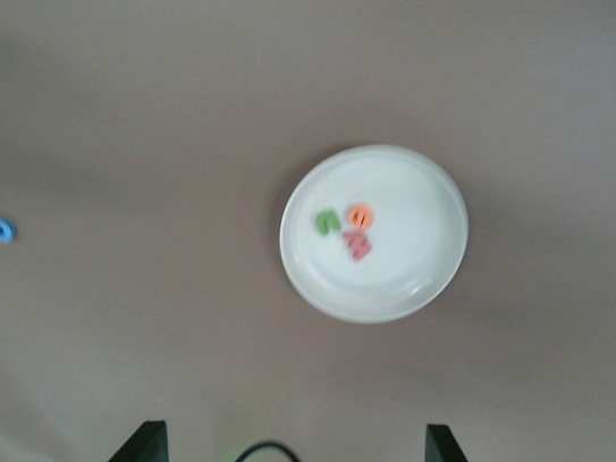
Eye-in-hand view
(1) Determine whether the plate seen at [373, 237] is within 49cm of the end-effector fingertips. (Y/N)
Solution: Y
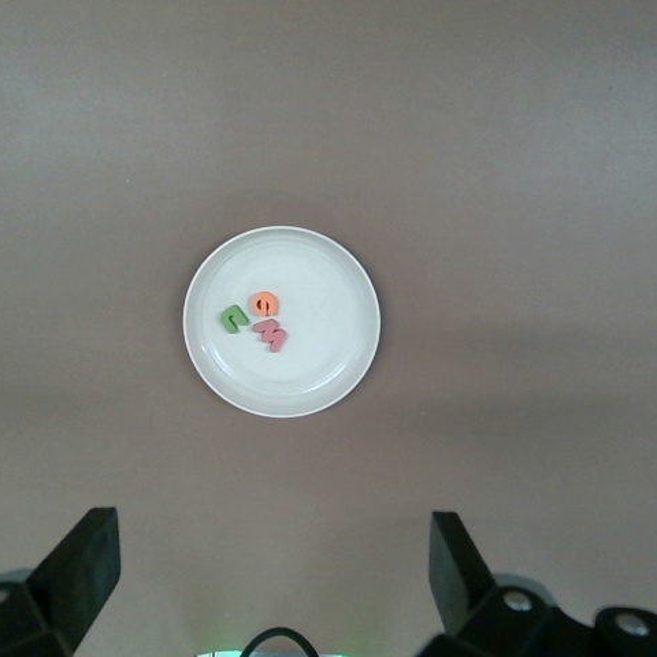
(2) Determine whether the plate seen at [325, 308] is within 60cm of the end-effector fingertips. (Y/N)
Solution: Y
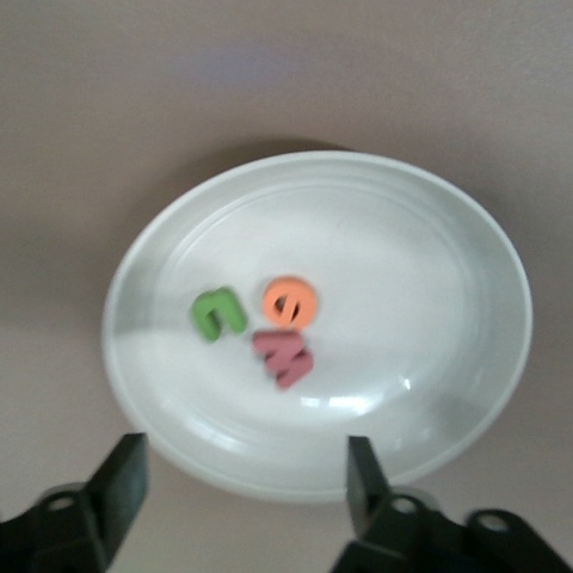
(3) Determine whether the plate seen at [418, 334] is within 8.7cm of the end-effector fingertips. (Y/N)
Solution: N
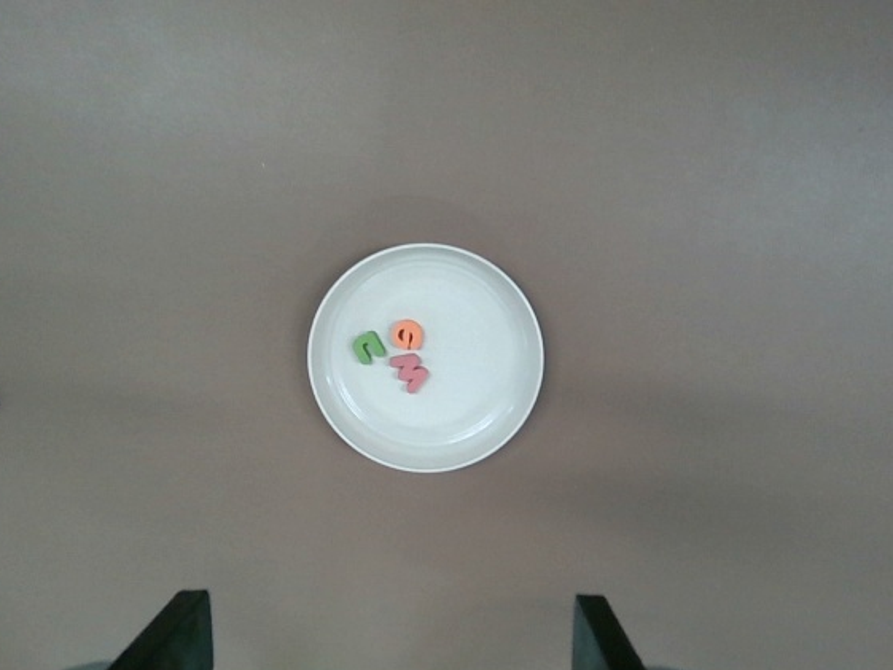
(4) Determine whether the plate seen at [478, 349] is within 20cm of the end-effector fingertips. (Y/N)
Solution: N
